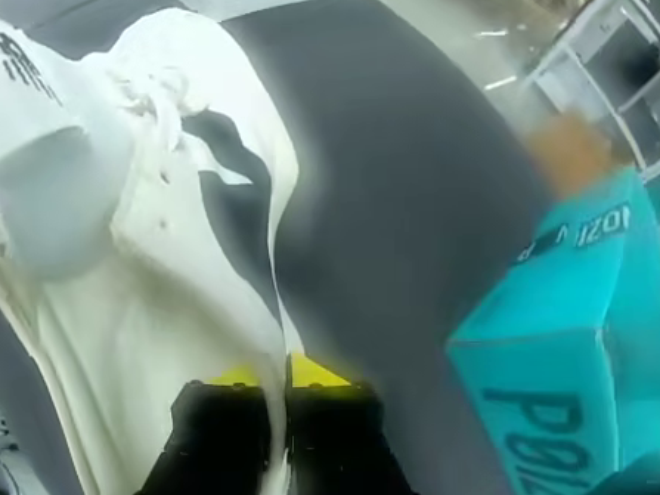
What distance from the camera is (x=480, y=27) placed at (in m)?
2.165

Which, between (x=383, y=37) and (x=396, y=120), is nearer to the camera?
(x=396, y=120)

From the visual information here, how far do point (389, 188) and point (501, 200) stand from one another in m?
0.159

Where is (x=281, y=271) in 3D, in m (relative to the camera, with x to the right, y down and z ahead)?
(-0.038, 0.019, 0.243)

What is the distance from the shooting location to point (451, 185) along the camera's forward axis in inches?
12.44

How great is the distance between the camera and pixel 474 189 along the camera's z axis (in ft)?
1.067

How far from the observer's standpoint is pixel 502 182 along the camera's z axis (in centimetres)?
34.5

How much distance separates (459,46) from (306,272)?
2.500 metres

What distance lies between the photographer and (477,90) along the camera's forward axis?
0.395m

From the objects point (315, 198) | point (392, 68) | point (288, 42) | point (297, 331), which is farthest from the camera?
point (392, 68)

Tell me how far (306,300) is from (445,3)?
323.6cm

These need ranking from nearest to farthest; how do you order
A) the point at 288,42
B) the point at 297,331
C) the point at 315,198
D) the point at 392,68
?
the point at 297,331, the point at 315,198, the point at 288,42, the point at 392,68

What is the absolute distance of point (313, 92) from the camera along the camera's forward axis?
0.303 metres

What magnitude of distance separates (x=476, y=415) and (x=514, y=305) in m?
0.121

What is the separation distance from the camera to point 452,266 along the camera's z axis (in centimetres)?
28.7

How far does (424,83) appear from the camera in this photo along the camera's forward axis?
1.177 ft

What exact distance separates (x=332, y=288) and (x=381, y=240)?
6.3 cm

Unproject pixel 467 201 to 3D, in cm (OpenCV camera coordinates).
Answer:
(15.2, -4.8, 31.6)

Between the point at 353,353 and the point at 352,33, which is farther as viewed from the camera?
the point at 352,33

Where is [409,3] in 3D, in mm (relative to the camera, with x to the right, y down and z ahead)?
(757, -1983, 1946)

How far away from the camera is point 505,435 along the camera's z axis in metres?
0.220

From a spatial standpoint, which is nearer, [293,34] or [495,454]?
[495,454]

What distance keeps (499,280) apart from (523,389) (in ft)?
0.459
